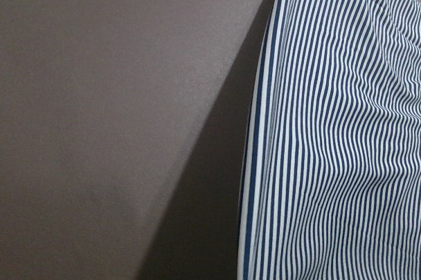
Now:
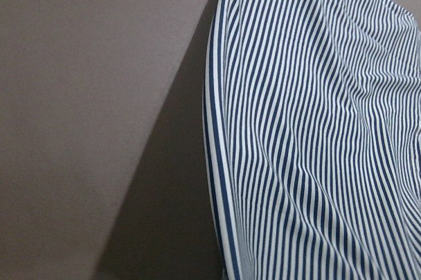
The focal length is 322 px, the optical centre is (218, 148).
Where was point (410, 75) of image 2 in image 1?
out of view
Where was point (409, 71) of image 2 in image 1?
out of view
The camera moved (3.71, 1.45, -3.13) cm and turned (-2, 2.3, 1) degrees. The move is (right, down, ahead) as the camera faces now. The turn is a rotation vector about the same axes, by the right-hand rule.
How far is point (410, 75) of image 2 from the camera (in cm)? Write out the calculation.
Same point in image 1: out of view, so can't triangulate
Estimated depth ≈ 48.8 cm
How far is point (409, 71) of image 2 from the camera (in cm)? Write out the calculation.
Same point in image 1: out of view, so can't triangulate
Estimated depth ≈ 49.0 cm
